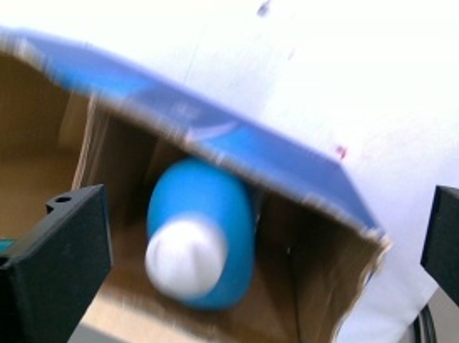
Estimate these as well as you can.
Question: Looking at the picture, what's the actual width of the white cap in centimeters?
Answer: Roughly 3.1 centimeters.

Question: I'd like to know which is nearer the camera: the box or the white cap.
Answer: The white cap.

